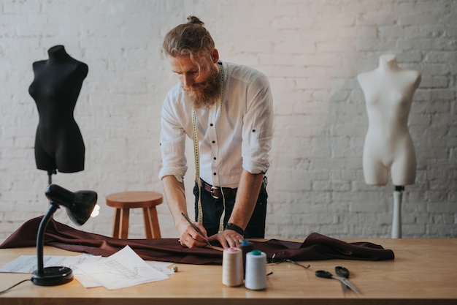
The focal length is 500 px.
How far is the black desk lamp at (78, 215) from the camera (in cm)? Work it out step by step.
Edges: (69, 190), (50, 286)
Actual size: about 36.1 cm
Size in pixels = sqrt((69 - 50)^2 + (286 - 190)^2) = 98 px
Distance from the camera = focal length * actual size / size in pixels = 500 * 36.1 / 98 = 184.2 cm
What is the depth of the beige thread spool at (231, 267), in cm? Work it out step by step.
Edges: (232, 247), (232, 287)
Actual size: about 14.1 cm
Size in pixels = 287 - 247 = 40 px
Distance from the camera = focal length * actual size / size in pixels = 500 * 14.1 / 40 = 176.2 cm
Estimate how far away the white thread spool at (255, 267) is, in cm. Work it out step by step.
Edges: (256, 250), (256, 290)
Actual size: about 14.2 cm
Size in pixels = 290 - 250 = 40 px
Distance from the camera = focal length * actual size / size in pixels = 500 * 14.2 / 40 = 177.5 cm
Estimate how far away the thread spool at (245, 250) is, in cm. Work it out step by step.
Edges: (240, 243), (245, 277)
Actual size: about 13.4 cm
Size in pixels = sqrt((245 - 240)^2 + (277 - 243)^2) = 34 px
Distance from the camera = focal length * actual size / size in pixels = 500 * 13.4 / 34 = 197.1 cm
